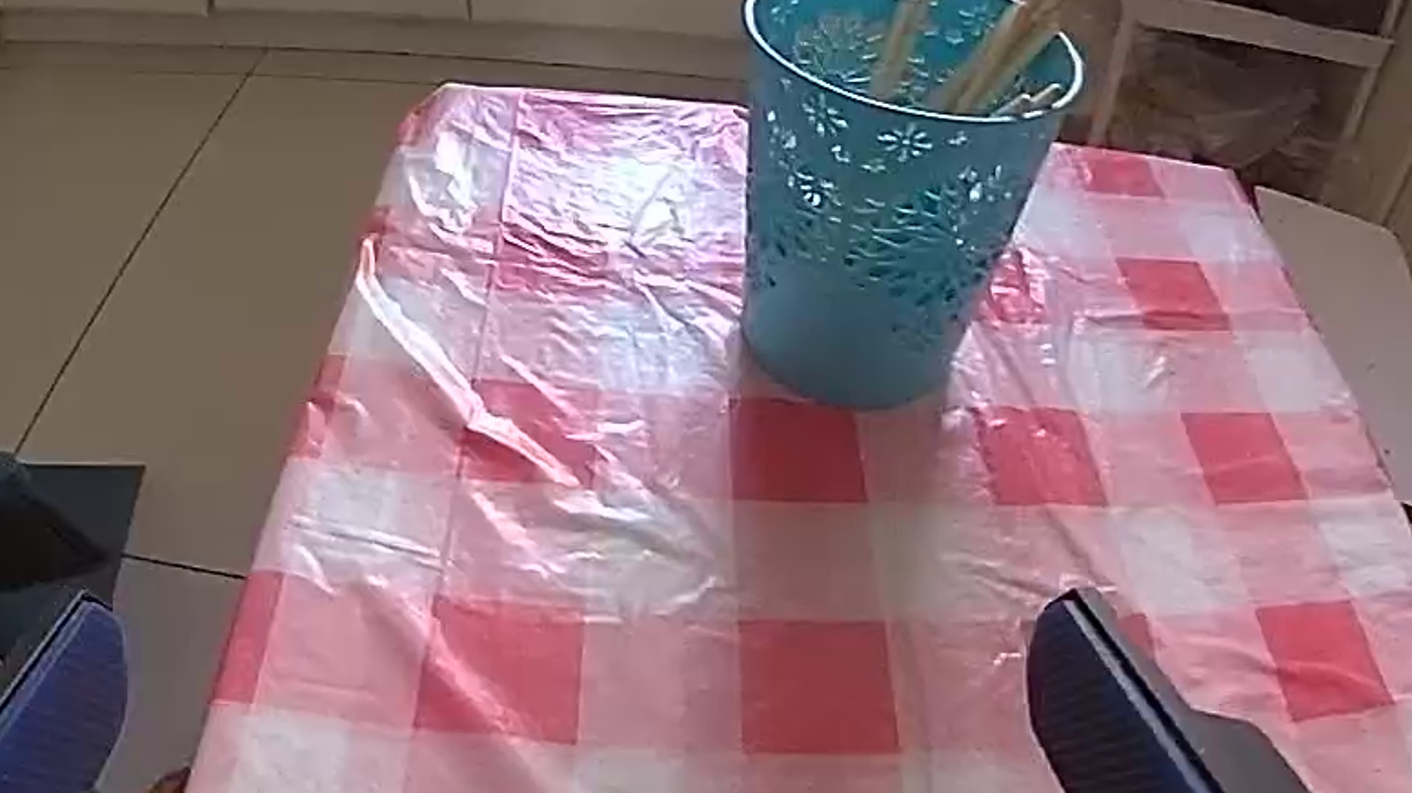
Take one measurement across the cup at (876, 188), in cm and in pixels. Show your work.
Actual size ≈ 11.0 cm
Edge pixels: (750, 131), (1003, 247)
Size in pixels = √((1003 − 750)² + (247 − 131)²) = 278 px
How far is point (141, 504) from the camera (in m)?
0.95
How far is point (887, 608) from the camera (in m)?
0.40
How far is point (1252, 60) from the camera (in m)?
1.17
